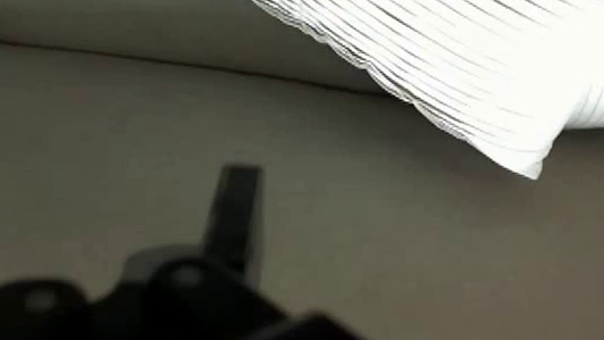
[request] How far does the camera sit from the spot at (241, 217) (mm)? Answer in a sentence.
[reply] From where the picture was taken, the spot at (241, 217) is about 141 millimetres away.
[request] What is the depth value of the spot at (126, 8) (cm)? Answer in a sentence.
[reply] The z-distance from the camera to the spot at (126, 8) is 87.9 centimetres.
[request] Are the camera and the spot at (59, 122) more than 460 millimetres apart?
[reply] Yes.
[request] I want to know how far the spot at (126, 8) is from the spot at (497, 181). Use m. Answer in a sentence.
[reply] The direct distance between the spot at (126, 8) and the spot at (497, 181) works out to 0.443 metres.
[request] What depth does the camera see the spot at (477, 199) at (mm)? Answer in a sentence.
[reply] From the lens, the spot at (477, 199) is about 889 millimetres away.
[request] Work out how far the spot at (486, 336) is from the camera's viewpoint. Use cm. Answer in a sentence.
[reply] The estimated depth of the spot at (486, 336) from the camera is 76.8 centimetres.
